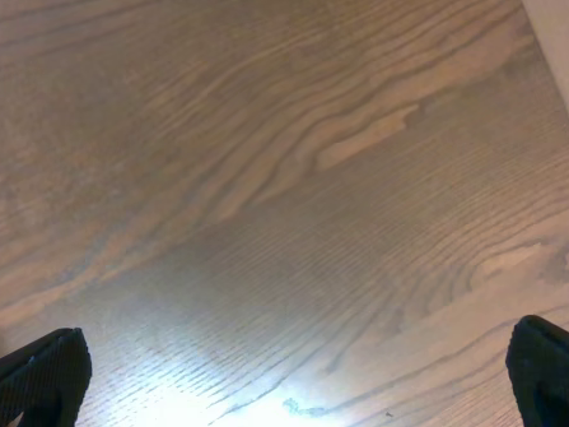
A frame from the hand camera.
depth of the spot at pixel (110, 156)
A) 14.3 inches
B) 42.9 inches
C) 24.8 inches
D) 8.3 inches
A)
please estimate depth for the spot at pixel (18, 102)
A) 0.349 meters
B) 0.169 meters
A)
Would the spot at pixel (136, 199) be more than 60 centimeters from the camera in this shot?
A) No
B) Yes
A)
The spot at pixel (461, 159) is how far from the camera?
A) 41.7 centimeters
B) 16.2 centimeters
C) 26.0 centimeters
A)
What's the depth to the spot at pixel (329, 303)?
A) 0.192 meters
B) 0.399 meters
B)
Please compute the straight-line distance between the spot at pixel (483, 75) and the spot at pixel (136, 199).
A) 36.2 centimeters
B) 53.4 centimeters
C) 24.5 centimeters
A)
